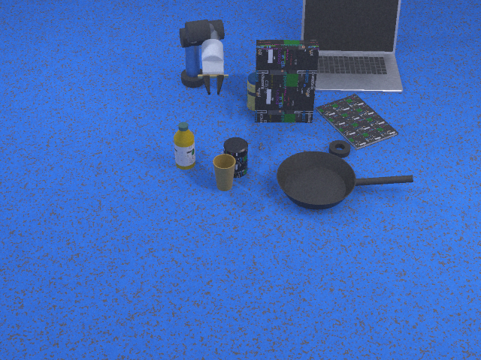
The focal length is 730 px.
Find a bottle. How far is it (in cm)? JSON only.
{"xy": [184, 147], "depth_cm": 223.6}
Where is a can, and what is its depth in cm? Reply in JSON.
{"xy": [238, 154], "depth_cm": 220.2}
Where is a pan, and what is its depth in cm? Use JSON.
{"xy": [323, 179], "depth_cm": 226.4}
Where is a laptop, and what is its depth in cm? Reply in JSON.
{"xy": [354, 44], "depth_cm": 275.2}
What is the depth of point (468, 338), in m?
1.842
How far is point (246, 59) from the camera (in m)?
2.754
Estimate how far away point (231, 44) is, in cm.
282.9
